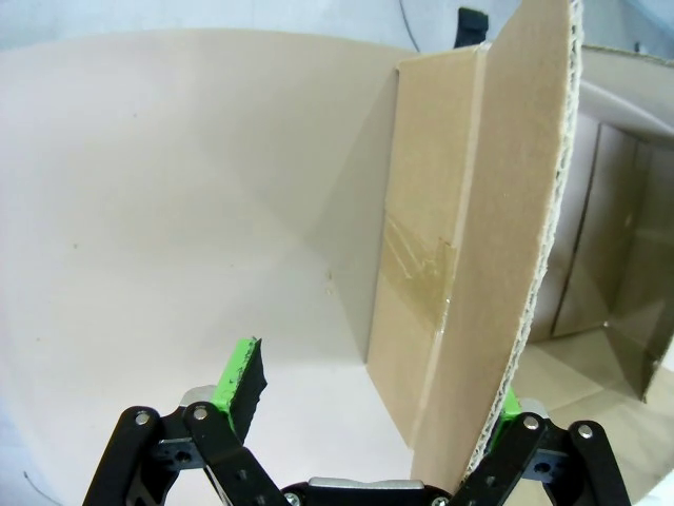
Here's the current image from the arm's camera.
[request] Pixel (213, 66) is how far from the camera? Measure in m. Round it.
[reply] 0.22 m, roughly.
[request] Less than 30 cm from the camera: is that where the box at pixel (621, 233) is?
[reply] no
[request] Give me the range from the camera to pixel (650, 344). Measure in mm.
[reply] 338 mm from the camera.
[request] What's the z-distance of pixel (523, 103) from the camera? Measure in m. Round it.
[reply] About 0.10 m.
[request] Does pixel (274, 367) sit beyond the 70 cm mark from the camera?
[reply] no
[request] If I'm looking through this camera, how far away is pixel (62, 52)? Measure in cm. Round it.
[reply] About 18 cm.
